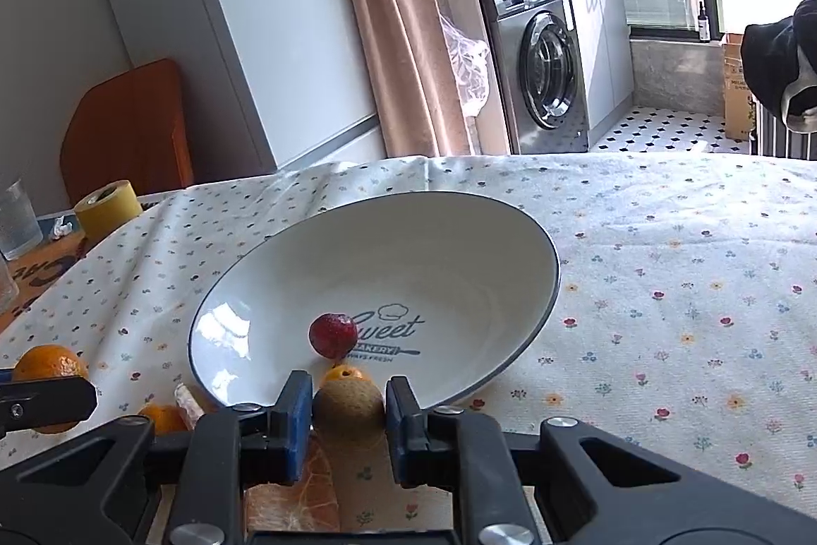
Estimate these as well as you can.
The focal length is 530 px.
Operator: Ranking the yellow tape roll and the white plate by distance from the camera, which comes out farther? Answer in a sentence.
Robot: The yellow tape roll is further away.
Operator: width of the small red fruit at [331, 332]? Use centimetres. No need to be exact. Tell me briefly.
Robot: Around 3 cm, I'd say.
